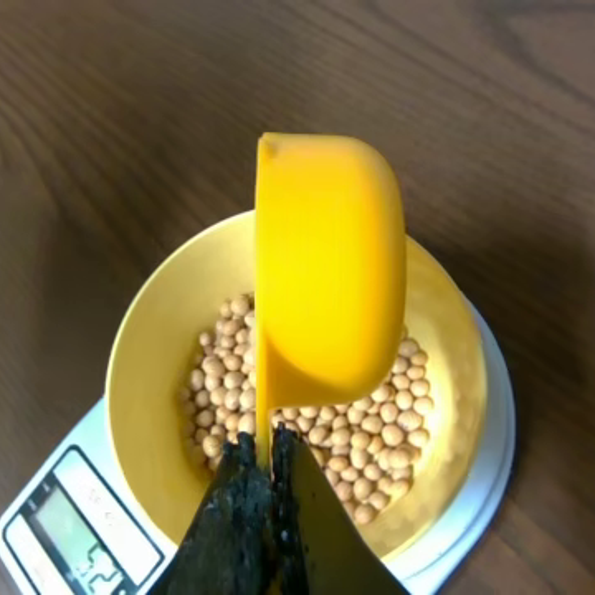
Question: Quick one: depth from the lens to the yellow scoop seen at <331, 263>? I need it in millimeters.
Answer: Roughly 101 mm from the viewpoint.

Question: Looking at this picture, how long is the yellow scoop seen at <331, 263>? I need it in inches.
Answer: 2.2 in or so.

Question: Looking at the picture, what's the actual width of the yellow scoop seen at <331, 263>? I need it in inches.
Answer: 1.2 in or so.

